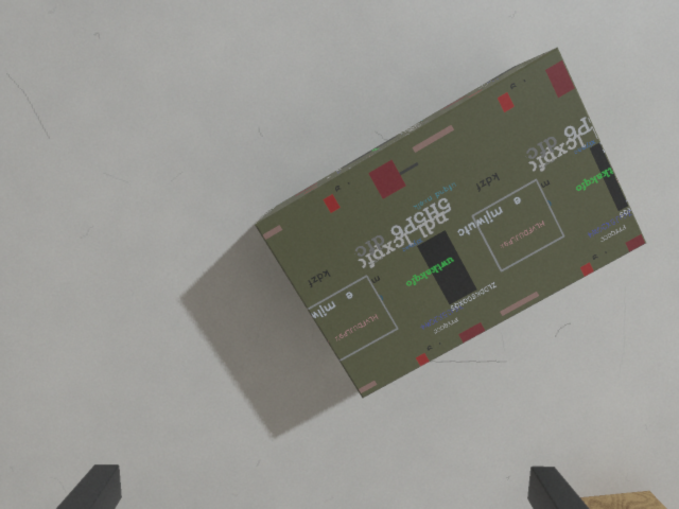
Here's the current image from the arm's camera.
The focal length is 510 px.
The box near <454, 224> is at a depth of 8 inches.
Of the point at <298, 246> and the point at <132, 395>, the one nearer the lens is the point at <298, 246>.
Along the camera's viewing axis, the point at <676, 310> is 10 inches out.
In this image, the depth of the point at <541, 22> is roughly 9 inches.
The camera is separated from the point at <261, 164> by 9 inches.
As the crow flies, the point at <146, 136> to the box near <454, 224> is 6 inches.
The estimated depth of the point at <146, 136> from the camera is 9 inches.
